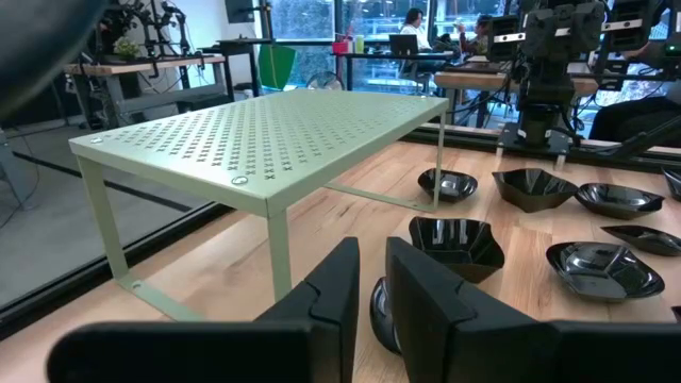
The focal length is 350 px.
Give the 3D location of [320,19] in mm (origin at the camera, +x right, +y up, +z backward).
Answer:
(-306, 2422, -4738)

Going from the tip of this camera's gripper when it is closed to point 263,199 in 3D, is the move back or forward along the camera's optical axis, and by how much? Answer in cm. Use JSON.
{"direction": "forward", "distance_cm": 7.2}

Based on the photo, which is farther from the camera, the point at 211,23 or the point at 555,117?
the point at 211,23

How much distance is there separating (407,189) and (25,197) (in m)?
3.300

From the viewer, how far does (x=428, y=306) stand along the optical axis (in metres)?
0.069

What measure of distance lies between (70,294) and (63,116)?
491.7 cm

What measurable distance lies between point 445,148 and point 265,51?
4757 mm

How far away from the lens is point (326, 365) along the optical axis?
43 millimetres

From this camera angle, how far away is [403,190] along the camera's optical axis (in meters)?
0.546

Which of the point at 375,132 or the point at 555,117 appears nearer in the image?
the point at 375,132

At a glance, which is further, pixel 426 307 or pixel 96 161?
pixel 96 161

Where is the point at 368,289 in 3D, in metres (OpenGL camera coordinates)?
(0.025, -0.093, -0.337)

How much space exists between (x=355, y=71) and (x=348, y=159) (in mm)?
4996

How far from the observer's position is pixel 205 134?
11.75 inches

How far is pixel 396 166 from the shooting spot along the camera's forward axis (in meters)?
0.642

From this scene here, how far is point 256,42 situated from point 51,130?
2.747 metres

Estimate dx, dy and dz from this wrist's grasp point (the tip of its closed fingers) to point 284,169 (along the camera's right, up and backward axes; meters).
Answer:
(-0.046, 0.035, -0.103)

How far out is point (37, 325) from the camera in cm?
30.2

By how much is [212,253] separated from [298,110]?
19.3 cm

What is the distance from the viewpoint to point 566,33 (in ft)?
1.537

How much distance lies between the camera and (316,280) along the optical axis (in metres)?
0.075

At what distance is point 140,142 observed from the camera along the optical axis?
0.283 metres

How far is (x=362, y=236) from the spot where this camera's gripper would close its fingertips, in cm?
31.8

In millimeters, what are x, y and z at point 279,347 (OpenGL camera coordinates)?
(-7, -16, -35)

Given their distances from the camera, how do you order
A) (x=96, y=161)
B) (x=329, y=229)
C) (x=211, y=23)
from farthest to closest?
(x=211, y=23) > (x=329, y=229) > (x=96, y=161)

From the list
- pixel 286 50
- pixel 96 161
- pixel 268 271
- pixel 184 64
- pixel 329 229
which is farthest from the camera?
pixel 286 50

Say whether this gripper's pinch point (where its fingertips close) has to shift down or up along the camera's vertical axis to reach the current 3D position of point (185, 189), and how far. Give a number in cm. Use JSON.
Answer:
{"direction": "up", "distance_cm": 2.2}
